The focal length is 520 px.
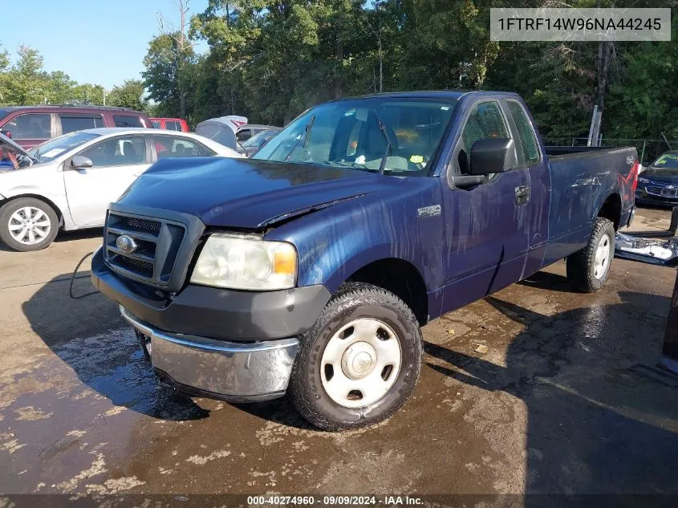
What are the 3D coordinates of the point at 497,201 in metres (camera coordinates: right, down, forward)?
(1.11, -0.37, 3.62)

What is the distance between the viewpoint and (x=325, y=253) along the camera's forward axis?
2539 mm

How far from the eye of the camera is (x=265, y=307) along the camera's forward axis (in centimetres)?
236

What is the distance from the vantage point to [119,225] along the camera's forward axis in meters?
3.00

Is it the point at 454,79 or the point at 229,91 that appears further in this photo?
the point at 229,91

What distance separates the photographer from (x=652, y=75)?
21.3 meters

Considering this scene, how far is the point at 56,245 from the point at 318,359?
6.36 m

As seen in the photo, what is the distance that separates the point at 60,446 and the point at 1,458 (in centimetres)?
28

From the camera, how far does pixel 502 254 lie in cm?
376

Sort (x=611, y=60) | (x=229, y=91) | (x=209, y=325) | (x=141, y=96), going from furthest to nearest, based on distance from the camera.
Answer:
(x=141, y=96) → (x=229, y=91) → (x=611, y=60) → (x=209, y=325)

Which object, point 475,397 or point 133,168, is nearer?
point 475,397

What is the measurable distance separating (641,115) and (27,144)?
22370 mm

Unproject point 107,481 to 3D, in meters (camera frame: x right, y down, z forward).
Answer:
(-1.14, 1.12, 2.55)

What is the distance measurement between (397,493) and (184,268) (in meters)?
1.48

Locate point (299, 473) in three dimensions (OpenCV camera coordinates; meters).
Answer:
(-0.20, 1.10, 2.59)

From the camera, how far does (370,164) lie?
11.3 feet

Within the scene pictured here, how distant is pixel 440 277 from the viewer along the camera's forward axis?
10.6ft

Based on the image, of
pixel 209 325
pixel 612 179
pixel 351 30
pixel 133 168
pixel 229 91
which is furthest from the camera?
pixel 229 91

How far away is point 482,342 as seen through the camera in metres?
4.20

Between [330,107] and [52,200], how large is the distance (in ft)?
16.2

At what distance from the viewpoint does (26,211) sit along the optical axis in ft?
23.1

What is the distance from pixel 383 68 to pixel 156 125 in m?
24.5

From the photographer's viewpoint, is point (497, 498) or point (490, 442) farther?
point (490, 442)
